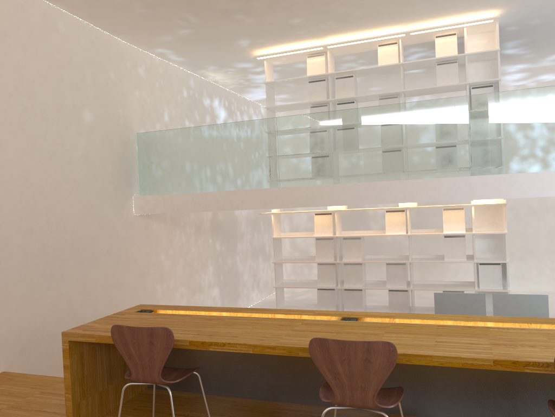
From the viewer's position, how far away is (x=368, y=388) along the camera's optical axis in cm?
208

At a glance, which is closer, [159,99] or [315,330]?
[315,330]

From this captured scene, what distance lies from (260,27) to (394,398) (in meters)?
4.47

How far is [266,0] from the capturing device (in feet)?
15.8

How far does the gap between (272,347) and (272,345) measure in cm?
1

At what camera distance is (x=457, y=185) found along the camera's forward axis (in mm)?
4503

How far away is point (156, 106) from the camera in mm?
6296

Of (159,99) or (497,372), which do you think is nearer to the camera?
(497,372)

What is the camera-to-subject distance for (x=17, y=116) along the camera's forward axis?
427 cm

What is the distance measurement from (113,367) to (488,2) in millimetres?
4992

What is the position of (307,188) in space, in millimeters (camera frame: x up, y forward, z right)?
(212, 5009, 308)

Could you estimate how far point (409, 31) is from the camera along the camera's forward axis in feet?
18.4

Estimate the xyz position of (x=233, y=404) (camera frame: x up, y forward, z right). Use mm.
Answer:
(-1278, 3135, -288)

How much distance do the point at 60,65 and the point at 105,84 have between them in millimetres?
646

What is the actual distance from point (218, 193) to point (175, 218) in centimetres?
148

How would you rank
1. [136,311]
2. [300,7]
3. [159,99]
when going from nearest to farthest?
[136,311]
[300,7]
[159,99]

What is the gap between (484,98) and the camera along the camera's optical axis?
4.50m

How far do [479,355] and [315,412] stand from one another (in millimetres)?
1264

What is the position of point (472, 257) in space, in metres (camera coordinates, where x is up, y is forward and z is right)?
(-0.60, 5.90, 2.39)

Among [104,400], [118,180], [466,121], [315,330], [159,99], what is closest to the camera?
[315,330]

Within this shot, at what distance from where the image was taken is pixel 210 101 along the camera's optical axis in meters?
7.71

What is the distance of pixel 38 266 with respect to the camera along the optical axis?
442 cm

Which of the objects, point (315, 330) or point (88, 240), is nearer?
point (315, 330)
